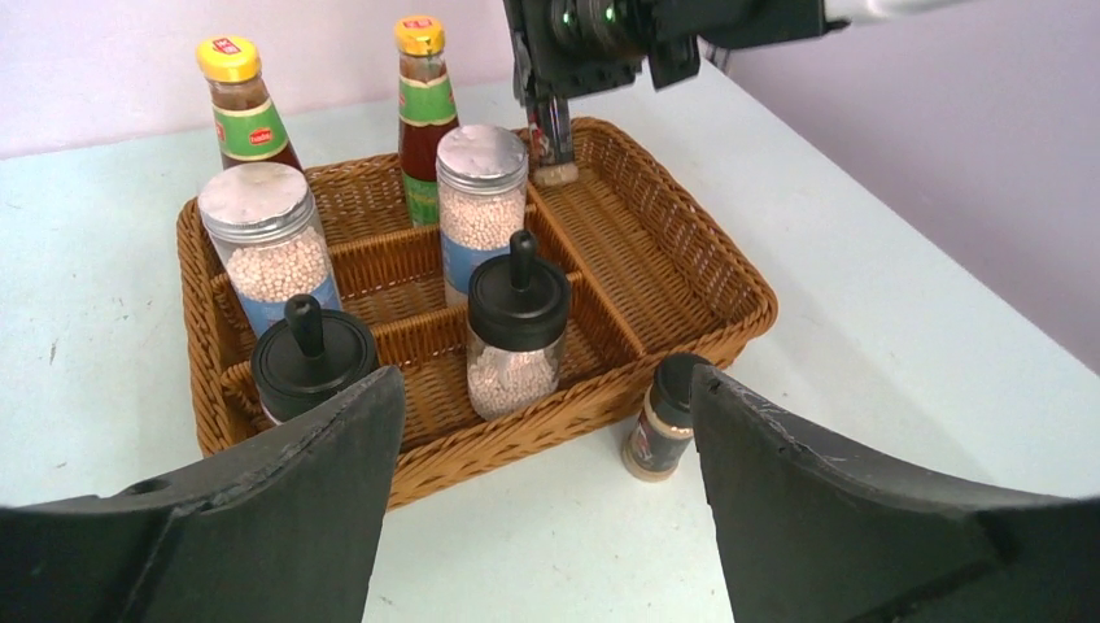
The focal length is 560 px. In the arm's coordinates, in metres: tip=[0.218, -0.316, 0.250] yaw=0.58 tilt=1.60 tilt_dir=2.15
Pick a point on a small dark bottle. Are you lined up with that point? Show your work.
Small dark bottle: at (658, 440)
Spot straight below the gripper: (504, 608)
Gap right in the picture ≈ 0.089 m
Gap up in the picture ≈ 0.084 m
Picture right, in the arm's axes = (cos(yaw), sin(yaw)) = (cos(0.58), sin(0.58)) = (0.836, 0.548)
Picture up, in the arm's axes = (-sin(yaw), cos(yaw)) = (-0.548, 0.836)
Move = gap right × picture right + gap up × picture up = 0.089 × (0.836, 0.548) + 0.084 × (-0.548, 0.836) = (0.028, 0.119) m
Goal = tip + move = (0.218, -0.316) + (0.028, 0.119) = (0.246, -0.197) m
Distance to move = √(0.028² + 0.119²) = 0.122 m
Lined up (within 0.02 m)? 0.122 ≥ 0.02, so no
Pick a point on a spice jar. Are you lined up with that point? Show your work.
Spice jar: at (520, 295)
Spot straight below the gripper: (504, 608)
Gap right in the picture ≈ -0.003 m
Gap up in the picture ≈ 0.138 m
Picture right, in the arm's axes = (cos(yaw), sin(yaw)) = (cos(0.58), sin(0.58)) = (0.836, 0.548)
Picture up, in the arm's axes = (-sin(yaw), cos(yaw)) = (-0.548, 0.836)
Move = gap right × picture right + gap up × picture up = -0.003 × (0.836, 0.548) + 0.138 × (-0.548, 0.836) = (-0.078, 0.114) m
Goal = tip + move = (0.218, -0.316) + (-0.078, 0.114) = (0.140, -0.202) m
Distance to move = √((-0.078)² + 0.114²) = 0.138 m
Lined up (within 0.02 m)? 0.138 ≥ 0.02, so no
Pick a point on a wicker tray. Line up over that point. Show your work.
Wicker tray: at (673, 295)
Spot straight below the gripper: (504, 608)
Gap right in the picture ≈ 0.135 m
Gap up in the picture ≈ 0.248 m
Picture right, in the arm's axes = (cos(yaw), sin(yaw)) = (cos(0.58), sin(0.58)) = (0.836, 0.548)
Picture up, in the arm's axes = (-sin(yaw), cos(yaw)) = (-0.548, 0.836)
Move = gap right × picture right + gap up × picture up = 0.135 × (0.836, 0.548) + 0.248 × (-0.548, 0.836) = (-0.023, 0.281) m
Goal = tip + move = (0.218, -0.316) + (-0.023, 0.281) = (0.195, -0.035) m
Distance to move = √((-0.023)² + 0.281²) = 0.282 m
Lined up already (within 0.02 m)? 0.282 ≥ 0.02, so no
